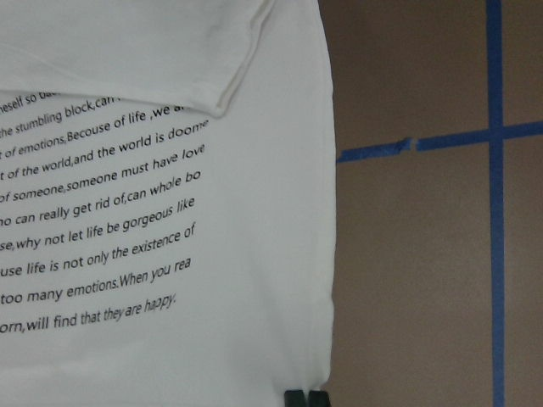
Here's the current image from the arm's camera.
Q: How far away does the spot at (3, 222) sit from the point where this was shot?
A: 0.262 meters
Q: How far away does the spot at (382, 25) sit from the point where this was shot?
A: 0.291 meters
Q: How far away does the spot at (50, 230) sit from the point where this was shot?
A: 0.255 meters
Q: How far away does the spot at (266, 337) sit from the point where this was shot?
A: 0.199 meters
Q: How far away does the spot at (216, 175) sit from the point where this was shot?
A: 0.235 meters
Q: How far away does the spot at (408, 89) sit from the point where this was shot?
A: 0.302 meters
